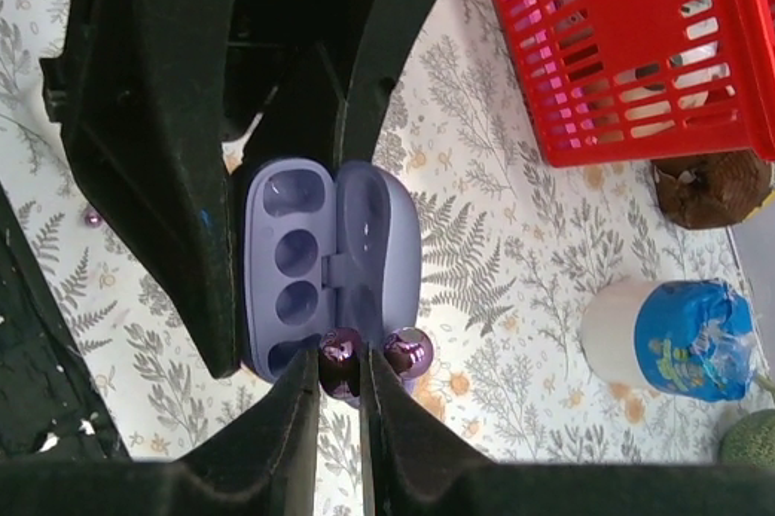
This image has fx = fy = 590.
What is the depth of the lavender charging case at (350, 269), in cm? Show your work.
True span ≈ 4.6 cm
Edge pixels: (244, 269), (420, 269)
Span in the image = 420 - 244 = 176 px
Depth = focal length * true span / span in the image = 590 * 4.6 / 176 = 15.4 cm
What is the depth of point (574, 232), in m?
0.607
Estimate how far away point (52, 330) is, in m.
0.414
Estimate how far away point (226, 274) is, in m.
0.151
